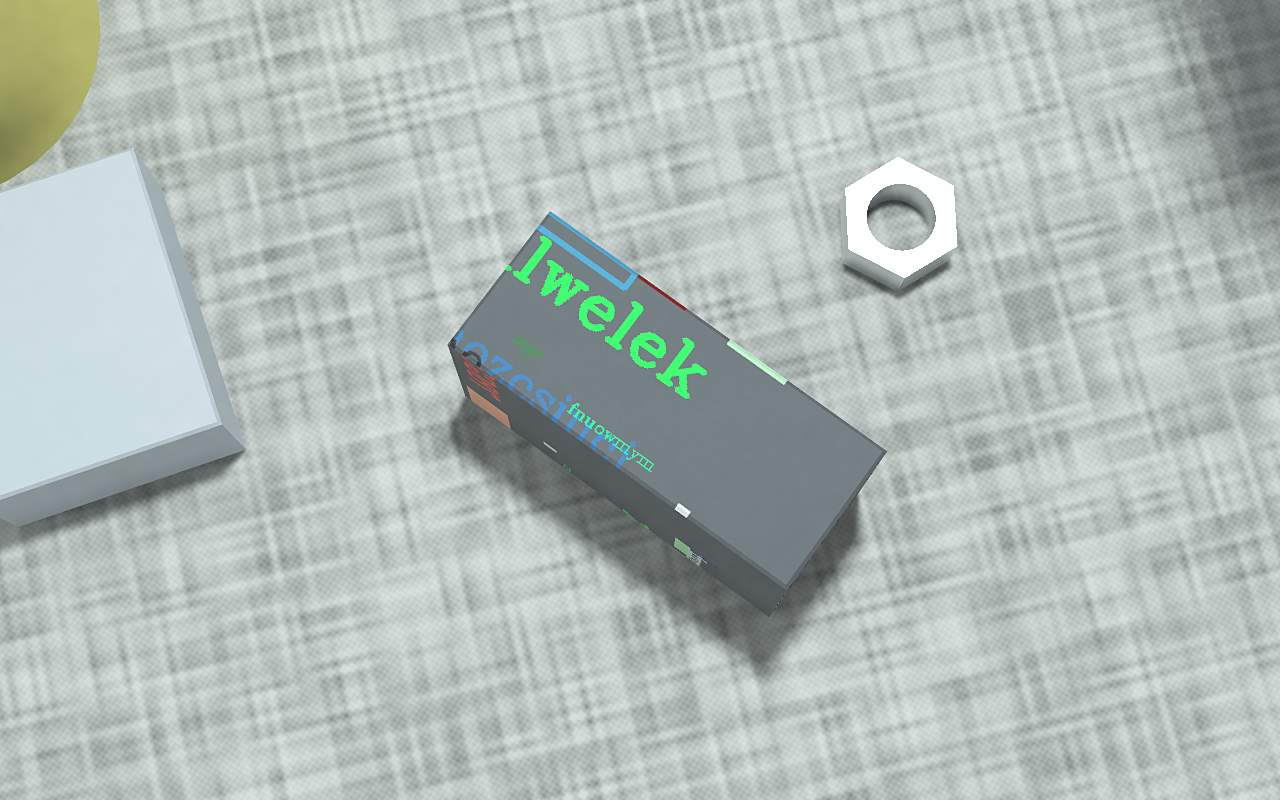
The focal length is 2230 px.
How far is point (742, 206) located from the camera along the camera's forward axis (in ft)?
1.769

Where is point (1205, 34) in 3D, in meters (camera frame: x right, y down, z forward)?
(0.139, -0.090, 0.549)

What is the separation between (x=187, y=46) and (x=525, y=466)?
0.439ft

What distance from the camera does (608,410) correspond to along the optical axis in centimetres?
47.1

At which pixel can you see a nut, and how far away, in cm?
(912, 192), 53.1 cm

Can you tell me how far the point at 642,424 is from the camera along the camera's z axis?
1.542 ft

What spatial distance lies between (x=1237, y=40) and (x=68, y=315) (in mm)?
288

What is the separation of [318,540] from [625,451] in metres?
0.093

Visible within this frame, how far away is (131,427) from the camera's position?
493 mm

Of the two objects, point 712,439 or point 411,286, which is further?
point 411,286

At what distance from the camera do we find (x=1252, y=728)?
20.31 inches

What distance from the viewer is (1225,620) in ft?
1.708

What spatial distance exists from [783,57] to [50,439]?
0.648ft

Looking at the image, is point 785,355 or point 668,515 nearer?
point 668,515

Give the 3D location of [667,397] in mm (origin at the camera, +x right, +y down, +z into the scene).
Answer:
(6, -1, 471)

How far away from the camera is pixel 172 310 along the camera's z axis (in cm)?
49.8

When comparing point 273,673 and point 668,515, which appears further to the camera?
point 273,673

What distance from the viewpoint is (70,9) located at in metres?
0.518
